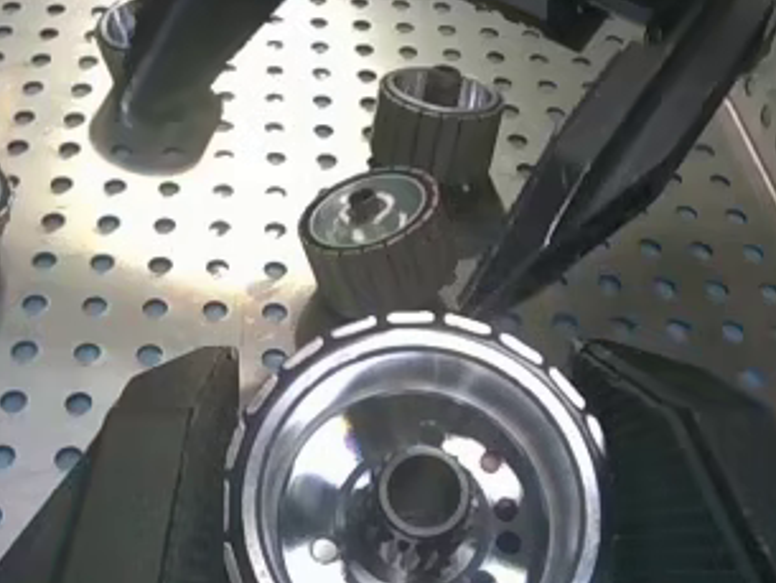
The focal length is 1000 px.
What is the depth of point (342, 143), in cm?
29.7
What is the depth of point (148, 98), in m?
0.23
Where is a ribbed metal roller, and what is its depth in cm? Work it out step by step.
Position in the image: (377, 235)
Opposite edges: (311, 266), (445, 226)
Apparent size = √((445 - 311)² + (266 - 226)²) = 140 px
True size ≈ 3.4 cm
Depth = focal length · true size / apparent size = 1000 · 3.4 / 140 = 24.3 cm
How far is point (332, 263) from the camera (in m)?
0.24
